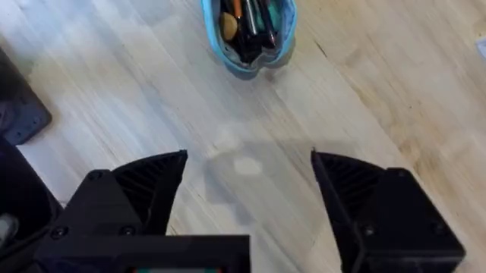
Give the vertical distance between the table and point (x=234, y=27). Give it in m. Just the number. 0.036
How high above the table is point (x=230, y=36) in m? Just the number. 0.031
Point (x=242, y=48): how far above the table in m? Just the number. 0.035
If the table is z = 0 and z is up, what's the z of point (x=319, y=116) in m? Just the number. 0.000
